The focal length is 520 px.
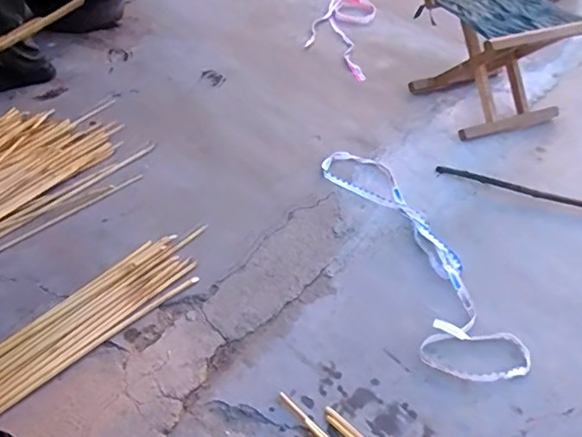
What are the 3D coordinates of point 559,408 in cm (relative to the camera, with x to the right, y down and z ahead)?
(42.6, 30.1, 82.5)

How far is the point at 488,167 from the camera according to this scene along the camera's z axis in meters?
1.214

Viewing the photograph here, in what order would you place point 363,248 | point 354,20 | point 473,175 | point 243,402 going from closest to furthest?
1. point 243,402
2. point 363,248
3. point 473,175
4. point 354,20

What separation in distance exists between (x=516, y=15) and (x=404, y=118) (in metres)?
0.345

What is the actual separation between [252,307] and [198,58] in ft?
2.981

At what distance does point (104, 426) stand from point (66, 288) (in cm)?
31.7

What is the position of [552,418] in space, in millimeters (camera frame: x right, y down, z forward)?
(409, 313, 812)

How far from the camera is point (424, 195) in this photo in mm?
1157

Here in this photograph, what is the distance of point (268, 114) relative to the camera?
54.67 inches

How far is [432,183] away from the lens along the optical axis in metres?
1.185

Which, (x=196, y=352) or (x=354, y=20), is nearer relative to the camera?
(x=196, y=352)

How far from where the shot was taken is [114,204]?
1.153 meters

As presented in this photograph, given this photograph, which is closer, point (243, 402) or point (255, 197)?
point (243, 402)

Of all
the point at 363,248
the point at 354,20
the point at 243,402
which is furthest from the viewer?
the point at 354,20

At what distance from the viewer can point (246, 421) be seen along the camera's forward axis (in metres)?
0.814

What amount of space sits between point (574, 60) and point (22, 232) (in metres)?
1.583

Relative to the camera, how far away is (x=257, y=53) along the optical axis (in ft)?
5.151

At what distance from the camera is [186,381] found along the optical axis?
0.858 m

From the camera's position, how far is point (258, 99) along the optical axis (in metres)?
1.436

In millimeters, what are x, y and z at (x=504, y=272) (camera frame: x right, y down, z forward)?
(415, 105, 1008)

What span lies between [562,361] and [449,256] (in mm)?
266

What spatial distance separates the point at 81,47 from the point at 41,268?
90.4cm
